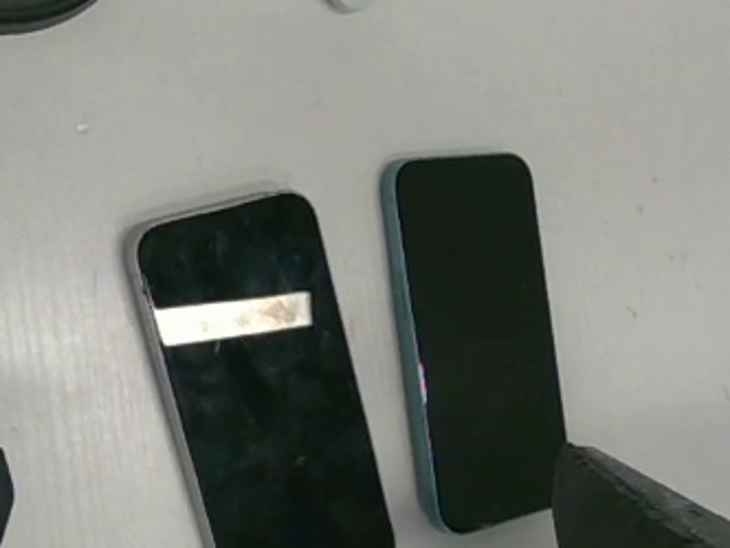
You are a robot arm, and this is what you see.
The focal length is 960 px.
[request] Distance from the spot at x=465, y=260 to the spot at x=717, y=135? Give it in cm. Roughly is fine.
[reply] about 17 centimetres
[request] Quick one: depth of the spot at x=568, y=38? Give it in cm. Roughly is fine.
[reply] about 43 centimetres
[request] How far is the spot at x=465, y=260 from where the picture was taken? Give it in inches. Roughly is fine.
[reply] about 15 inches
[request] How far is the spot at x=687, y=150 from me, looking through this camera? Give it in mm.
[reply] about 463 millimetres
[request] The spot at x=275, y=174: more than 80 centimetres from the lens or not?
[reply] no
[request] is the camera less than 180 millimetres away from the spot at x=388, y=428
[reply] no
